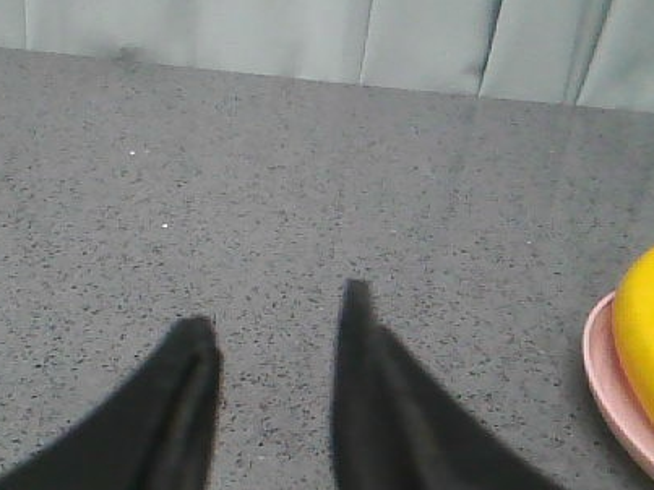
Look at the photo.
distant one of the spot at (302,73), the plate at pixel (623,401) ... The spot at (302,73).
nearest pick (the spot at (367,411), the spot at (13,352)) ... The spot at (367,411).
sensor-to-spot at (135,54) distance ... 74.7 centimetres.
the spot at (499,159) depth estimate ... 66.0 centimetres.
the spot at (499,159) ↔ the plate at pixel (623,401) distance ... 27.8 centimetres.
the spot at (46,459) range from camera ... 7.9 centimetres.
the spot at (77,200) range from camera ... 53.7 centimetres.
